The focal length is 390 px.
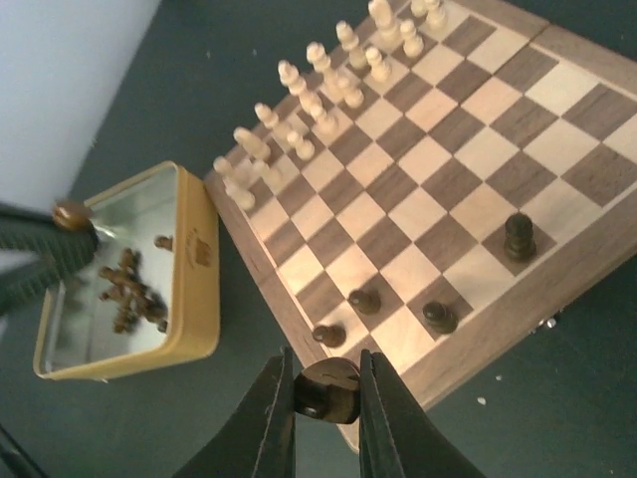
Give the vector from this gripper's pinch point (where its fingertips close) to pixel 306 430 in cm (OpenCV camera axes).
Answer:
(-0.9, 10.7, 19.0)

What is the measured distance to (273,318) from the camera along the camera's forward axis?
330 mm

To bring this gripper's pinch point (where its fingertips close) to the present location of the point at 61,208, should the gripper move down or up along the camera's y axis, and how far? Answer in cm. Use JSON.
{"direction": "up", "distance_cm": 4.7}

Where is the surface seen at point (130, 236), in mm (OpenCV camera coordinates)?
(-218, -4, 460)

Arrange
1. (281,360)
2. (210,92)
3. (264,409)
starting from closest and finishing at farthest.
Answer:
1. (264,409)
2. (281,360)
3. (210,92)

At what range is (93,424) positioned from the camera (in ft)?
1.285

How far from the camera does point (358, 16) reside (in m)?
0.401

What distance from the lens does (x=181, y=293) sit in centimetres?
32.4

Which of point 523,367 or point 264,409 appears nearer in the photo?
point 264,409

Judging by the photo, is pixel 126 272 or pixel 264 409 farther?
pixel 126 272

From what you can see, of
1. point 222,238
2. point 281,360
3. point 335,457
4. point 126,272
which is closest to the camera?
point 281,360

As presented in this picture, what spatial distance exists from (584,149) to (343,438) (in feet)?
0.798

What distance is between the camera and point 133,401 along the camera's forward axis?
375 mm

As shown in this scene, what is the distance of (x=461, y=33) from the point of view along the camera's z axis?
304 mm

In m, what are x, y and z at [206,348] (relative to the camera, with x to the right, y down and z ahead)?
(-0.095, 0.095, 0.341)

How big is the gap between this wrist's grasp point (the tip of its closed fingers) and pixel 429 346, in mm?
163

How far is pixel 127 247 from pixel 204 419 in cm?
22.9

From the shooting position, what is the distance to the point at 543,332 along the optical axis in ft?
0.769

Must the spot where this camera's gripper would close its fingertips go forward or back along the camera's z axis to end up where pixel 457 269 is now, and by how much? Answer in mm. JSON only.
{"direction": "forward", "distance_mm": 152}

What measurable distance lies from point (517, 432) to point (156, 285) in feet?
1.134

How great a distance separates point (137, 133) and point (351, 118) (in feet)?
1.132

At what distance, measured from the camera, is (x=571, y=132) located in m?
0.241

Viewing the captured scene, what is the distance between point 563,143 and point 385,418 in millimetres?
247

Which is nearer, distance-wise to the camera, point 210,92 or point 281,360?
point 281,360

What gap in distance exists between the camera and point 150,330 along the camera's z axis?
391 millimetres

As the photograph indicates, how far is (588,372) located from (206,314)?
281mm

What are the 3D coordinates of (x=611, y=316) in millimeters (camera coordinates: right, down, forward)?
(171, 44, 221)
